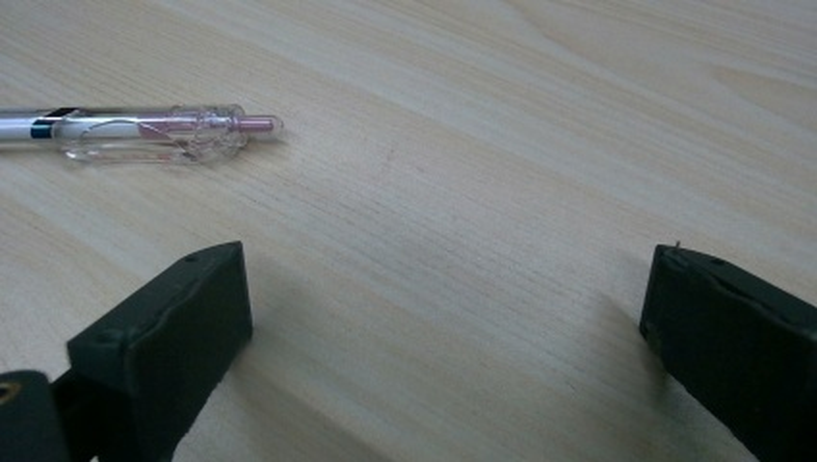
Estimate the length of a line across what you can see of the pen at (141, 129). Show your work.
Real size ≈ 1.4 cm
Edge pixels: (141, 108), (141, 160)
Apparent size = 160 - 108 = 52 px
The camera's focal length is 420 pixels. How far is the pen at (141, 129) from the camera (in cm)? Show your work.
Depth = focal length · real size / apparent size = 420 · 1.4 / 52 = 11.3 cm
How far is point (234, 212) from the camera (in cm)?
11.1
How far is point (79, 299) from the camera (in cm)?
10.0
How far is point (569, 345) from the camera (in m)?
0.096
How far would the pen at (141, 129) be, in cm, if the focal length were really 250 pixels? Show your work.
Depth = focal length · real size / apparent size = 250 · 1.4 / 52 = 6.7 cm
